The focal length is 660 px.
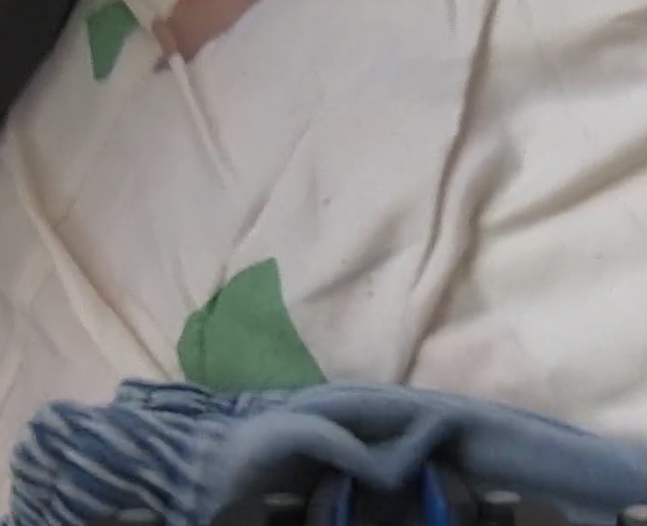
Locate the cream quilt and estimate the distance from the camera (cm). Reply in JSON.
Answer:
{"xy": [567, 90], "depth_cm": 17.5}

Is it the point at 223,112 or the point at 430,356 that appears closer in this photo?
the point at 430,356

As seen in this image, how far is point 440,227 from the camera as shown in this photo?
17.8cm

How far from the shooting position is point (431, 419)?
0.131 m

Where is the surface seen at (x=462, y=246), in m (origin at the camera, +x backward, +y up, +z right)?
(-0.173, 0.005, 0.037)

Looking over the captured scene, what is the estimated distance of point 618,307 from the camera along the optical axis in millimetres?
149

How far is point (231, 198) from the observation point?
20.3 centimetres

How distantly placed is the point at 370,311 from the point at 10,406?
0.127 m

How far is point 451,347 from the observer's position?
16.5 centimetres

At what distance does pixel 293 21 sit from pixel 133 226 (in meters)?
0.085

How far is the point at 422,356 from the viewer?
16.7 cm

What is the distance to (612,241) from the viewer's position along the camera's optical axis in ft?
0.514

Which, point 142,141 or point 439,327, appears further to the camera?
point 142,141

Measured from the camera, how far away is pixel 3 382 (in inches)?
8.09

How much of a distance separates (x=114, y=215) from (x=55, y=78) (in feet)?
0.276

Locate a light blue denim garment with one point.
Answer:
(108,470)

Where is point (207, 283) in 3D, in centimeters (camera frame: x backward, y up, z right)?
(-19.7, -0.6, -3.5)

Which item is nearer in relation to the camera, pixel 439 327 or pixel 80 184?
pixel 439 327

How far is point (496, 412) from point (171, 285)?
0.362 ft
